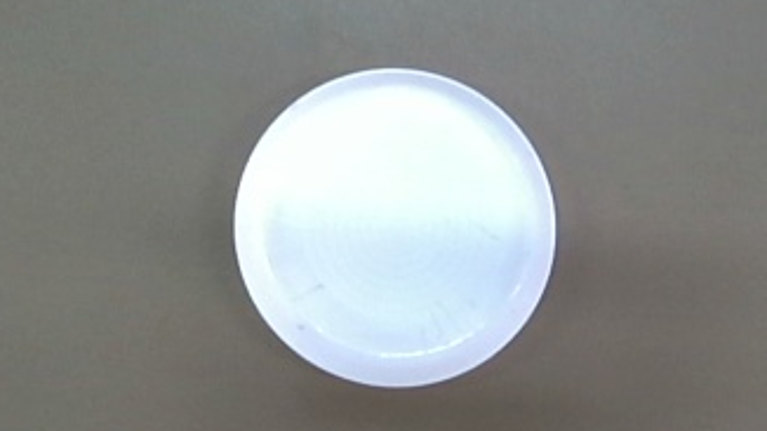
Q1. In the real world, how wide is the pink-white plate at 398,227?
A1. about 0.187 m

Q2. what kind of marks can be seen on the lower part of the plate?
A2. faint dark scuffs or smudges

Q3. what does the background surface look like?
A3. plain, dull grey-brown

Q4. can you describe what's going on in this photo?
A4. a round white plate with a raised rim is seen from above, sitting on a plain grey-brown surface. it's empty apart from a few faint marks, and bright light washes out its upper part. nothing else is around it.

